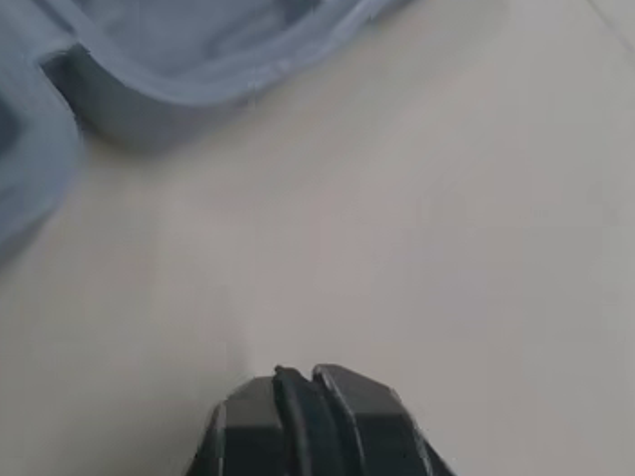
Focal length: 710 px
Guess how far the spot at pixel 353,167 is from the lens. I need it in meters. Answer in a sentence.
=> The z-distance from the camera to the spot at pixel 353,167 is 0.148 m.
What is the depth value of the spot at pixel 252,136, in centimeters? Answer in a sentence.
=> The spot at pixel 252,136 sits 13.9 cm from the camera.
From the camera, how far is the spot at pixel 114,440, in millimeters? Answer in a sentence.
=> The z-distance from the camera to the spot at pixel 114,440 is 100 mm.
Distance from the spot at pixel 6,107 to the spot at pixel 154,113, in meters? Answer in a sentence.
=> Going straight from the spot at pixel 154,113 to the spot at pixel 6,107 covers 0.024 m.
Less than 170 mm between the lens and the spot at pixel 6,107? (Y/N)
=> Y
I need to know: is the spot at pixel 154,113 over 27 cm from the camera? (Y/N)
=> N
